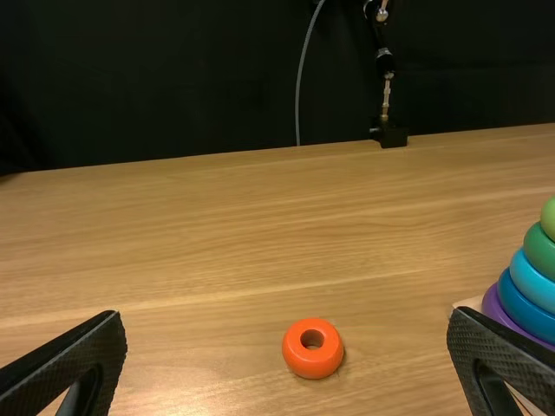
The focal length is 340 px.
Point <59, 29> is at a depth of 22.8 inches.
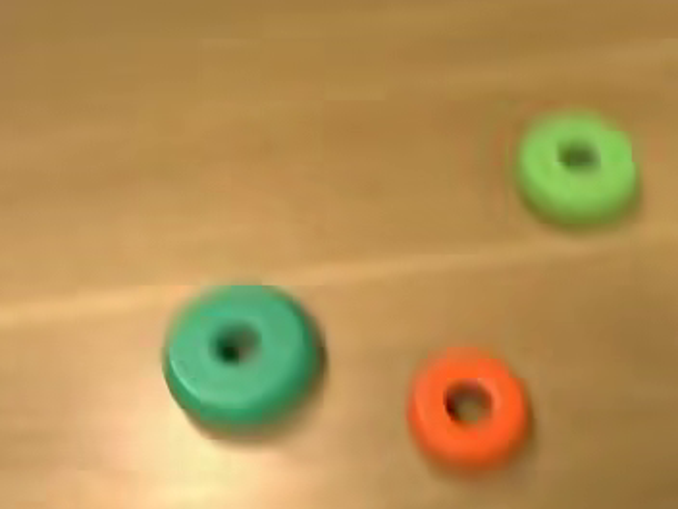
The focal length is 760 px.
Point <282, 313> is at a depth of 11.2 inches.
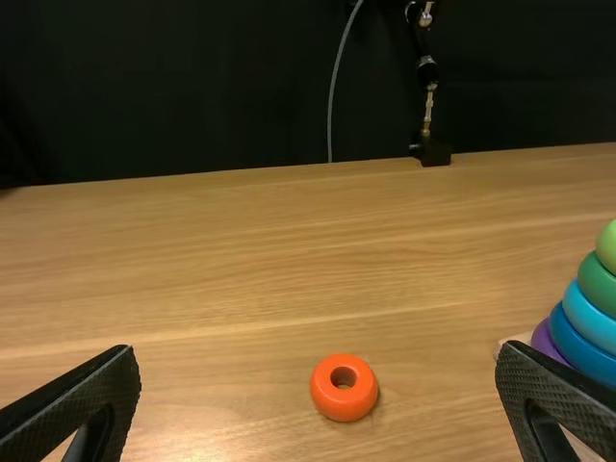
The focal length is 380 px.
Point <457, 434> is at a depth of 8.8 inches.
